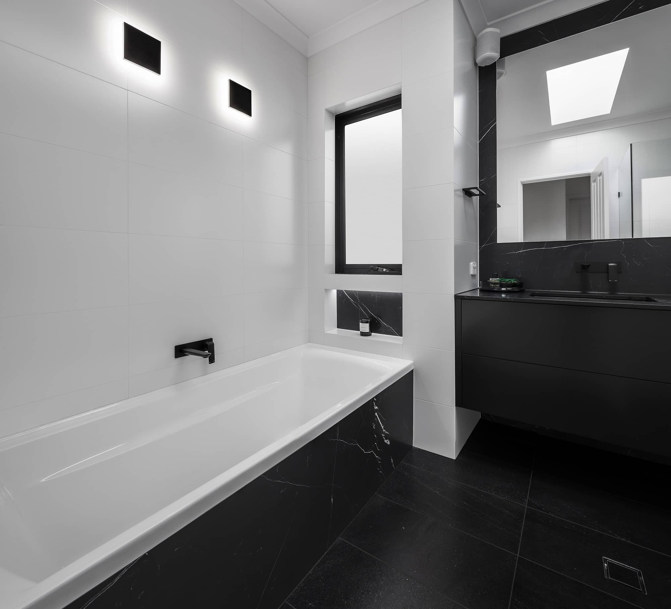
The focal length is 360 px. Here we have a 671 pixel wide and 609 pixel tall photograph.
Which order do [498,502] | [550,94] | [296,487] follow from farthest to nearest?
1. [550,94]
2. [498,502]
3. [296,487]

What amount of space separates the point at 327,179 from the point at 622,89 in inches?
68.8

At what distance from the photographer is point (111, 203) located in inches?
57.9

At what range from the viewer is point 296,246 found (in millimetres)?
2508

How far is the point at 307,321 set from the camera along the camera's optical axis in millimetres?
2650

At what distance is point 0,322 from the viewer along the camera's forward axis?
3.94ft

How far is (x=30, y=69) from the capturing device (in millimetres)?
1245

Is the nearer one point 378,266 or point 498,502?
point 498,502

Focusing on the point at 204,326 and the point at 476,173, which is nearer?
the point at 204,326

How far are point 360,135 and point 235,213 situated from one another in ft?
3.91

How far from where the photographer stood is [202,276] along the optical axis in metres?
1.85

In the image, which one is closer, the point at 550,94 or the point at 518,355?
the point at 518,355

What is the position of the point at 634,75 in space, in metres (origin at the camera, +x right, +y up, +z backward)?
(1.61, 1.23, -1.91)

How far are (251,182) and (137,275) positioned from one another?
0.89 meters

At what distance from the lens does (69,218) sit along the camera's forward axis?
1.35m

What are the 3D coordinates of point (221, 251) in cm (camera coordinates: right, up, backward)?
(-62, 29, -195)

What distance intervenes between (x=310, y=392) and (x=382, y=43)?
2224mm

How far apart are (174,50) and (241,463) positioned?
1848mm

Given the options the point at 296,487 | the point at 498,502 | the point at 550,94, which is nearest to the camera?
the point at 296,487

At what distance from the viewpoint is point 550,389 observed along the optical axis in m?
1.72

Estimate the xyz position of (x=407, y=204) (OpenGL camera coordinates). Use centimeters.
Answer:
(43, 59, -211)

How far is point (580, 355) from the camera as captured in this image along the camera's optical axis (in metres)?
1.64

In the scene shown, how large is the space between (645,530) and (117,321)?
93.0 inches
